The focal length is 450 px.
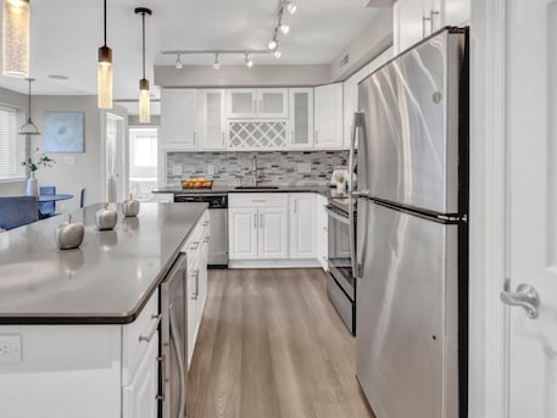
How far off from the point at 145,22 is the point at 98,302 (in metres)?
3.52

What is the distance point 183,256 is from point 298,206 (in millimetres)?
3515

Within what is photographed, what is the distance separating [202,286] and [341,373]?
1178 mm

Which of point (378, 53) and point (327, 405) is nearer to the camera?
point (327, 405)

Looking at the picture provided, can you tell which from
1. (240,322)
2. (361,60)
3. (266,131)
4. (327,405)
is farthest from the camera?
(266,131)

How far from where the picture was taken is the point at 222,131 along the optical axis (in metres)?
5.74

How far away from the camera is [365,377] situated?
2.27 m

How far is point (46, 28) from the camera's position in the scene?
13.6 ft

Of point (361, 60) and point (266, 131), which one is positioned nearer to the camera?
point (361, 60)

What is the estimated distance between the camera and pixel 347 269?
3.36 metres

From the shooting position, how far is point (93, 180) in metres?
7.70

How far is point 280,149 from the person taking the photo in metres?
5.76

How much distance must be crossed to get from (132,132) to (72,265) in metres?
9.95

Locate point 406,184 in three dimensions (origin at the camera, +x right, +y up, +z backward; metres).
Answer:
(0.48, 0.09, -1.70)

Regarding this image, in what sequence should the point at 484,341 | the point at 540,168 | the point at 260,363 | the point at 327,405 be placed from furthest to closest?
the point at 260,363 → the point at 327,405 → the point at 484,341 → the point at 540,168

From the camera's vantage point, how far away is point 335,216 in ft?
12.1

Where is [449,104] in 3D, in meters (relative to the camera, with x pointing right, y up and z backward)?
(0.53, 0.33, -1.40)

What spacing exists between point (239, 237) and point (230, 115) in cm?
158

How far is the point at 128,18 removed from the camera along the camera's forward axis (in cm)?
385

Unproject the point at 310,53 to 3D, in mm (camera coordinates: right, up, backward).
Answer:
(364, 1801, -5136)

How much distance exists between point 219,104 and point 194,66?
562 mm

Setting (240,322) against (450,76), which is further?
(240,322)

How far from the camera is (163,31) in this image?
4252 millimetres
